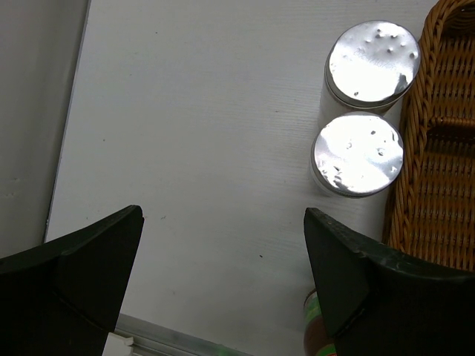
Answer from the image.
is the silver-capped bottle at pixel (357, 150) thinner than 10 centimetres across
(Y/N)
Y
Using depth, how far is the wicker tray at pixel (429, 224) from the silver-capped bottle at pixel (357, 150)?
18.4 centimetres
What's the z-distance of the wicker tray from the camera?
30.6 centimetres
